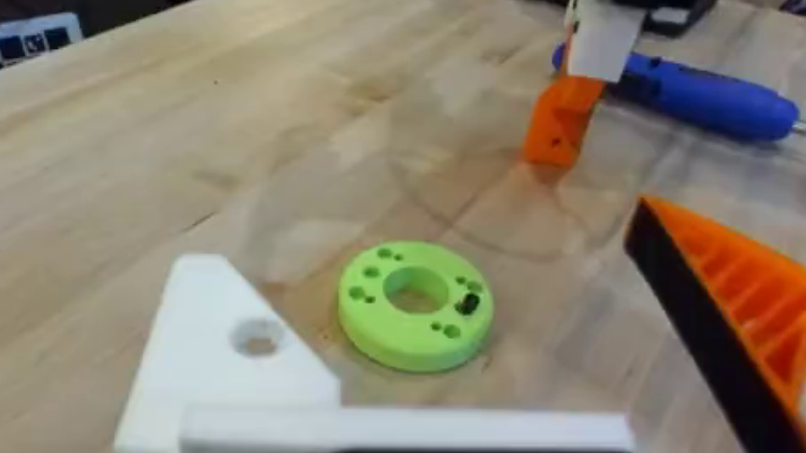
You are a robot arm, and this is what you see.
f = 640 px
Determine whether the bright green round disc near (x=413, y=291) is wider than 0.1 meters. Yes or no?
No
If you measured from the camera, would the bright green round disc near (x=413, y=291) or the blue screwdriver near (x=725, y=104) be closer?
The bright green round disc
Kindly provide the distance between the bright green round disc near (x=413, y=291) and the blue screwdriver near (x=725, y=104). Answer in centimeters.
34.1 centimeters
